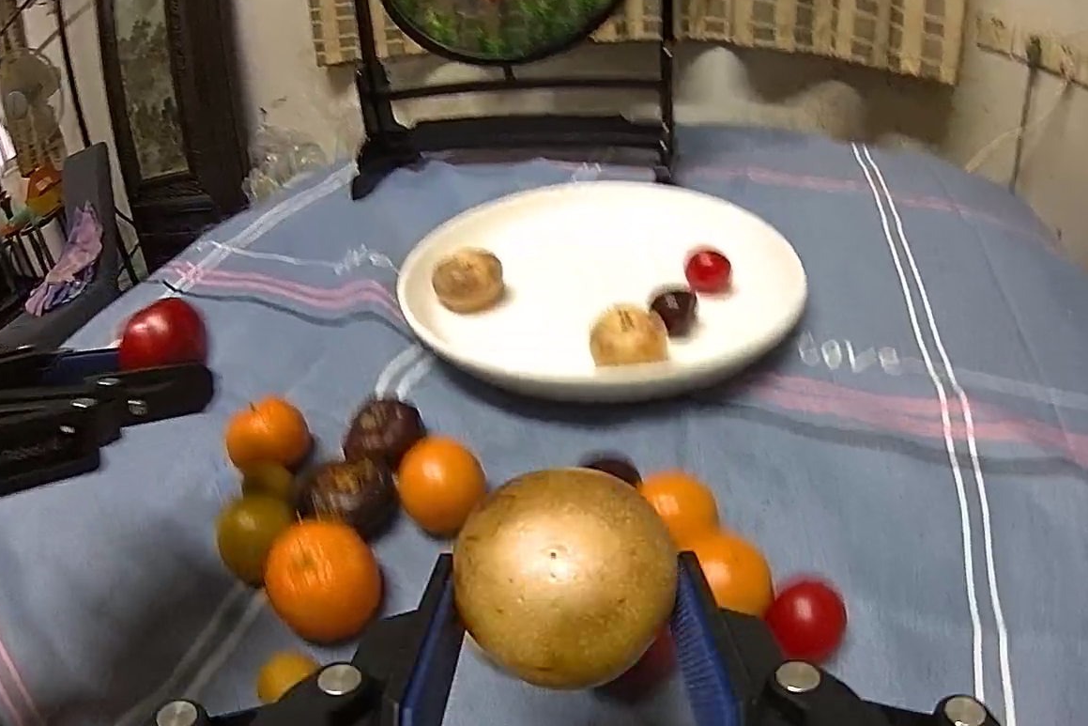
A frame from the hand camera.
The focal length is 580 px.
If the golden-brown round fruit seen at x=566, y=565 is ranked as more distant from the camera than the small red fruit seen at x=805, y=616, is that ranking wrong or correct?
wrong
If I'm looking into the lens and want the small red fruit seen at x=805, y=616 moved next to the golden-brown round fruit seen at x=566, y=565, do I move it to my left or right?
right
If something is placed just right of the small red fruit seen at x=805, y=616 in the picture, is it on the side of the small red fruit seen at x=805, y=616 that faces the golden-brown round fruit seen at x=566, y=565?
no
